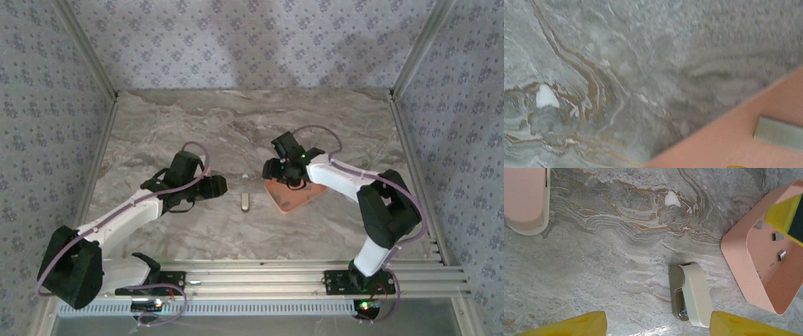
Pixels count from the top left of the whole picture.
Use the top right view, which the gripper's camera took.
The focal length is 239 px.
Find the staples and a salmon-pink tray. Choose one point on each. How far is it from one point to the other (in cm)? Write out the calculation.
Staples: pixel (780, 131), depth ≈ 11.9 cm
Salmon-pink tray: pixel (748, 150), depth ≈ 12.9 cm
Gap in the image plane ≈ 1.7 cm
Depth gap = 12.9 − 11.9 = 1.0 cm
Total distance = √(gap in the image plane² + depth gap²) = √(1.7² + 1.0²) = 2.0 cm
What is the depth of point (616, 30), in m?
0.150
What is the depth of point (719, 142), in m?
0.134
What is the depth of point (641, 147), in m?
0.154
